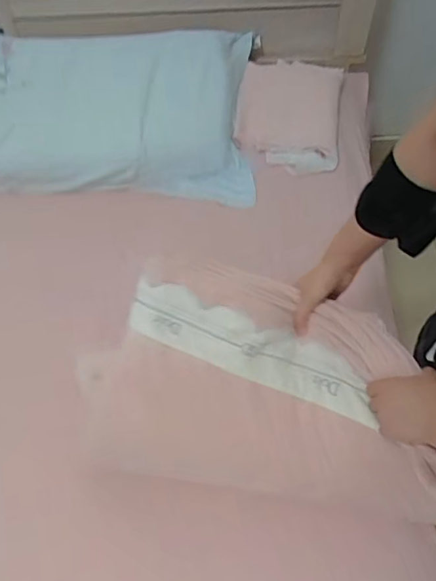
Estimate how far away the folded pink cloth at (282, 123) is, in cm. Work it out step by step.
Edges: (296, 61), (296, 172)
Physical size: about 26.5 cm
Apparent size = 172 - 61 = 111 px
Focal length: about 470 px
Depth = focal length * physical size / apparent size = 470 * 26.5 / 111 = 112.2 cm
